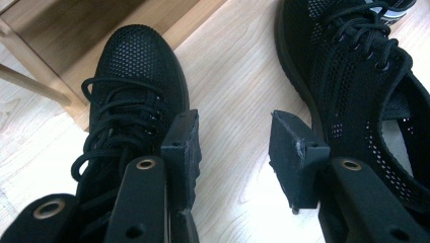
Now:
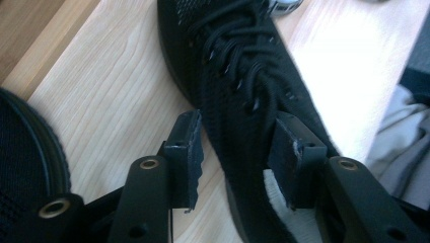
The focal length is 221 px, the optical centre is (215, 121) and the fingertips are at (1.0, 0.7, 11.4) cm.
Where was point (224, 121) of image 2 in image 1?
[347, 82]
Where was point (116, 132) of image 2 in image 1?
[228, 91]
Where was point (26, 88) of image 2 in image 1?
[173, 45]
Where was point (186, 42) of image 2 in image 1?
[312, 30]
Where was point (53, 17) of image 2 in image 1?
[199, 1]
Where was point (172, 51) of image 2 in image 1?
[294, 36]
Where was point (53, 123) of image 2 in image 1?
[184, 74]
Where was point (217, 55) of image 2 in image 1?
[348, 37]
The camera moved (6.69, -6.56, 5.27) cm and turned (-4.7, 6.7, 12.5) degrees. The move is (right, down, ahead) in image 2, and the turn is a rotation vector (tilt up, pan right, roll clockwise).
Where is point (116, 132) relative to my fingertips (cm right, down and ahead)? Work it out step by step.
In image 1: (228, 91)
Lens distortion: small
Without the rotation = (228, 91) rotated by (4.7, -6.7, -12.5) degrees = (193, 73)
Parallax in x = 193 - 116 = 77 px
Pixels from centre = 193 - 215 = -22 px
Depth = (focal length * move right - pixels from centre * move ahead) / parallax = (221 * 6.69 - (-22) * 5.27) / 77 = (1478.49 - (-115.94)) / 77 = 1594.43 / 77 = 20.7 cm
Right of the camera = (x - centre x) * depth / focal length = (116 - 215) * 20.7 / 221 = -9.3 cm
Down from the camera = (y - centre y) * depth / focal length = (132 - 121) * 20.7 / 221 = 1.0 cm
Offset = (right, down, depth) - fingertips = (-9.3, 1.0, 20.7) - (1.0, 0.7, 11.4) = (-10.3, 0.3, 9.3) cm
Between the fingers? no
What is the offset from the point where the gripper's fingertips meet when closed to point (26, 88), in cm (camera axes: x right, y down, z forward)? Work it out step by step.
In image 1: (173, 45)
Lens distortion: small
Without the rotation = (173, 45) rotated by (4.7, -6.7, -12.5) degrees = (125, 36)
Parallax in x = 125 - 26 = 99 px
Pixels from centre = 125 - 215 = -90 px
Depth = (focal length * move right - pixels from centre * move ahead) / parallax = (221 * 6.69 - (-90) * 5.27) / 99 = (1478.49 - (-474.3)) / 99 = 1952.79 / 99 = 19.7 cm
Right of the camera ≈ -17.0 cm
Down from the camera ≈ -3.0 cm
Offset = (right, down, depth) - fingertips = (-17.0, -3.0, 19.7) - (1.0, 0.7, 11.4) = (-18.0, -3.7, 8.3) cm
Between the fingers? no
